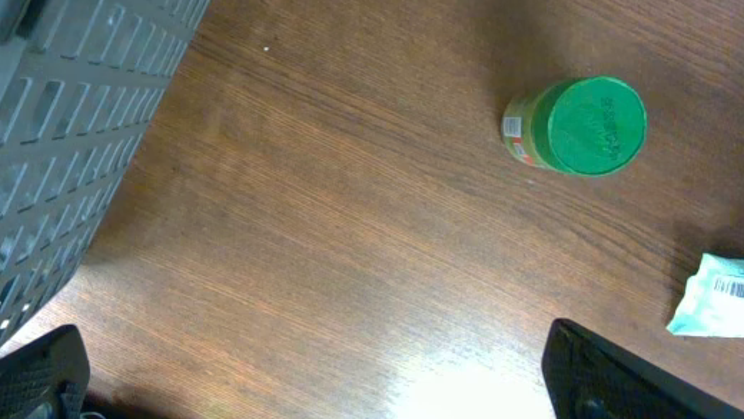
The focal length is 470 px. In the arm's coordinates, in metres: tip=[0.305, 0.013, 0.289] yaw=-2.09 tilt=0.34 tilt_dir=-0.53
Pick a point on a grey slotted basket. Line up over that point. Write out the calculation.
Grey slotted basket: pixel (39, 113)
Going straight down, the gripper lands at: (318, 184)
Offset right in the picture ~ -0.111 m
Offset up in the picture ~ 0.051 m
Picture right, in the arm's axes = (cos(yaw), sin(yaw)) = (cos(-2.09), sin(-2.09)) = (-0.496, -0.868)
Picture up, in the arm's axes = (-sin(yaw), cos(yaw)) = (0.868, -0.496)
Move = offset right * picture right + offset up * picture up = -0.111 * (-0.496, -0.868) + 0.051 * (0.868, -0.496) = (0.099, 0.071) m
New position = tip + move = (0.305, 0.013) + (0.099, 0.071) = (0.404, 0.084) m
Length of the move = sqrt(0.099**2 + 0.071**2) = 0.122 m
Lined up before moving (within 0.02 m)? 0.122 >= 0.02, so no
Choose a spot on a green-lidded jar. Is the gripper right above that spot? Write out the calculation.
Green-lidded jar: pixel (573, 126)
Going straight down, the gripper lands at: (318, 184)
Offset right in the picture ~ 0.167 m
Offset up in the picture ~ 0.050 m
Picture right, in the arm's axes = (cos(yaw), sin(yaw)) = (cos(-2.09), sin(-2.09)) = (-0.496, -0.868)
Picture up, in the arm's axes = (-sin(yaw), cos(yaw)) = (0.868, -0.496)
Move = offset right * picture right + offset up * picture up = 0.167 * (-0.496, -0.868) + 0.050 * (0.868, -0.496) = (-0.039, -0.170) m
New position = tip + move = (0.305, 0.013) + (-0.039, -0.170) = (0.266, -0.157) m
Length of the move = sqrt((-0.039)**2 + (-0.170)**2) = 0.174 m
Lined up (within 0.02 m)? 0.174 >= 0.02, so no
